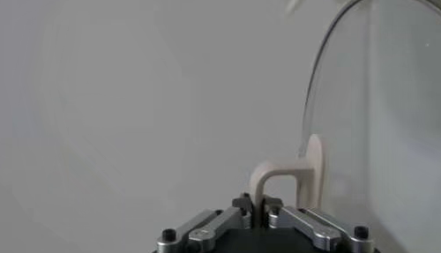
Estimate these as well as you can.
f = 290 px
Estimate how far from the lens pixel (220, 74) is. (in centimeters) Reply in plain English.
The distance between the lens and pixel (220, 74) is 61.9cm.

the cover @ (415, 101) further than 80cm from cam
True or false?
false

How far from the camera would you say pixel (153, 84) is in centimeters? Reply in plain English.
The distance between the camera and pixel (153, 84) comes out to 63.9cm.

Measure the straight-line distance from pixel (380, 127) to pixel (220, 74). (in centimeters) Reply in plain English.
As the crow flies, pixel (380, 127) to pixel (220, 74) is 33.7cm.

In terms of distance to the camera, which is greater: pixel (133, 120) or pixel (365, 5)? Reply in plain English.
Looking at pixel (133, 120) and pixel (365, 5), the one further back is pixel (133, 120).

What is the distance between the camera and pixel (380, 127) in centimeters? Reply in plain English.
In camera coordinates, pixel (380, 127) has a depth of 53.1cm.

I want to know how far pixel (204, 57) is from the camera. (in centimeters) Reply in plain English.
In this image, the depth of pixel (204, 57) is roughly 61.7cm.

